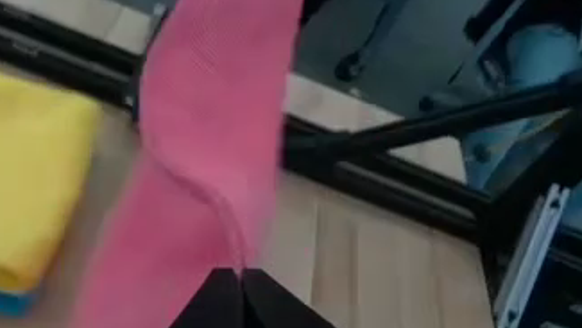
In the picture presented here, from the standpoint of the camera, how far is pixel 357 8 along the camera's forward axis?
281.4cm

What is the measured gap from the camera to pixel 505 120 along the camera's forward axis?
0.558 m

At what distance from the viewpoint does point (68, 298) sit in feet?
1.357

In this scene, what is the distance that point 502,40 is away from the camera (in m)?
2.228

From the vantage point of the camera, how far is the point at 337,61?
2.414 metres

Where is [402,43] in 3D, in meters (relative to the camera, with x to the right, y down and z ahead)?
(0.468, -0.519, 2.687)

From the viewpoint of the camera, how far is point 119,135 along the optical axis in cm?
55.8

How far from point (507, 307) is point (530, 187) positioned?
118 millimetres

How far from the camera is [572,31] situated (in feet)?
6.338

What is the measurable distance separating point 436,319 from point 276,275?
16.3cm

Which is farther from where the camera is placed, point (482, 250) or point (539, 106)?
point (482, 250)

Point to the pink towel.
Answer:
[237,241]

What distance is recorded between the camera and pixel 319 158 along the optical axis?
2.034 ft

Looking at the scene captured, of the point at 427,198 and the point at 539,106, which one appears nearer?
the point at 539,106

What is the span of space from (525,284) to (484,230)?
8.2cm

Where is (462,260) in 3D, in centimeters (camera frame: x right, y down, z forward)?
(17.9, 10.4, 64.6)

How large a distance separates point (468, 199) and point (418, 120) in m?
0.145

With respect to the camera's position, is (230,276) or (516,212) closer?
(230,276)
